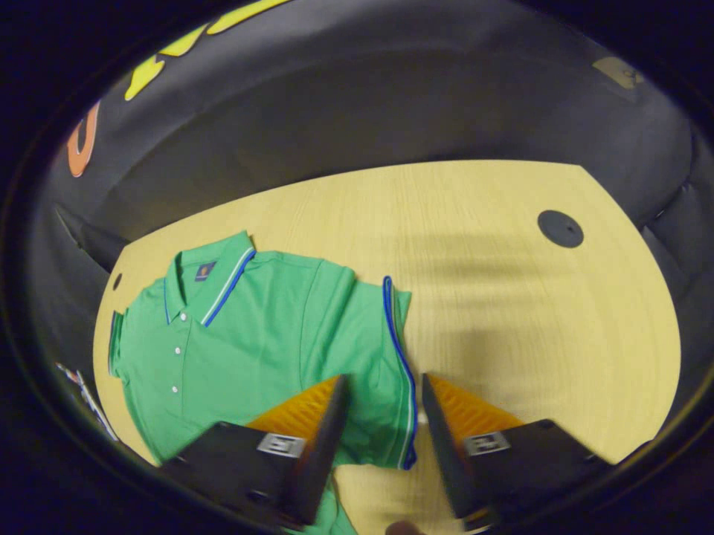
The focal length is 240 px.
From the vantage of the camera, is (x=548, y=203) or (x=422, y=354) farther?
(x=548, y=203)

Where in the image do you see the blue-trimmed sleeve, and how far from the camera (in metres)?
(381, 357), 0.157 metres

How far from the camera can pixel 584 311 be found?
12.4 cm

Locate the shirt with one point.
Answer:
[254, 334]

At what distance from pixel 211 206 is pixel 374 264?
13.41 inches

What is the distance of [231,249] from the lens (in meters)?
0.258

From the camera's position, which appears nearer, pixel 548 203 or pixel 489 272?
pixel 489 272

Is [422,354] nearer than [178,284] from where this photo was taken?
Yes

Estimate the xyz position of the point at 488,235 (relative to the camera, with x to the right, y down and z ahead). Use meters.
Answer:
(0.117, -0.033, 0.190)

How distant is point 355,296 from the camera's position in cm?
19.0

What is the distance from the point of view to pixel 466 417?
0.258ft

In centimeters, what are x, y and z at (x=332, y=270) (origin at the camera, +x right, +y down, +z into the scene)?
(-2.2, 0.3, 20.8)

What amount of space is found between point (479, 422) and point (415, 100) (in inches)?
12.36

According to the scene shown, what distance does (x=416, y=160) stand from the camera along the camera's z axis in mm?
283

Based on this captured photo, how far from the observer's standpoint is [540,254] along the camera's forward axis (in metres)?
0.165

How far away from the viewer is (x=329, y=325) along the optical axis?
17.7 cm

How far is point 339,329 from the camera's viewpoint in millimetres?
176

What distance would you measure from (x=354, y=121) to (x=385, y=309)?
0.238 m

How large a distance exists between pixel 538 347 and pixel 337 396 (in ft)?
0.463
